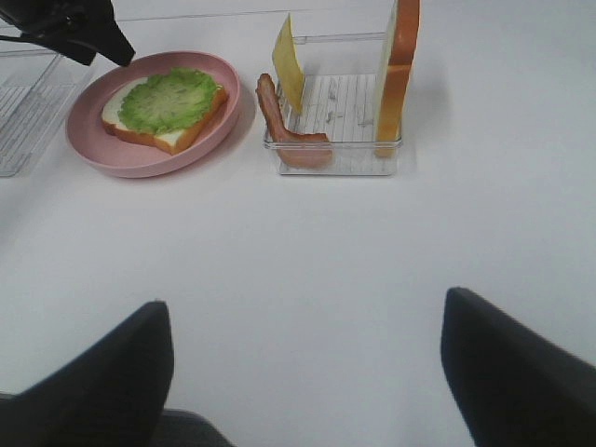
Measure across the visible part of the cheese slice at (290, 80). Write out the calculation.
True size ≈ 9.0 cm
Opposite edges: (279, 31), (298, 113)
Apparent size = √((298 - 279)² + (113 - 31)²) = 84 px
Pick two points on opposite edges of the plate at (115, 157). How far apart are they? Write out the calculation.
True size ≈ 19.9 cm
Opposite edges: (75, 149), (238, 79)
Apparent size = √((238 - 75)² + (149 - 79)²) = 177 px
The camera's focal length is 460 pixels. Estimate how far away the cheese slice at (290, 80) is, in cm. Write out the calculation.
Distance from the camera = focal length · true size / apparent size = 460 · 9.0 / 84 = 49.3 cm
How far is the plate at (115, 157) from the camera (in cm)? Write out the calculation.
Distance from the camera = focal length · true size / apparent size = 460 · 19.9 / 177 = 51.7 cm
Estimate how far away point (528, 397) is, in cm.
8.0
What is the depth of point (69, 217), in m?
0.483
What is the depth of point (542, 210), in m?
0.416
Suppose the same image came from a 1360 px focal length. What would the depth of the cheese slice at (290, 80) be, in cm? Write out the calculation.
Distance from the camera = focal length · true size / apparent size = 1360 · 9.0 / 84 = 145.7 cm
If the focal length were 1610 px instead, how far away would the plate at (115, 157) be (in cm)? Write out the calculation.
Distance from the camera = focal length · true size / apparent size = 1610 · 19.9 / 177 = 181.0 cm
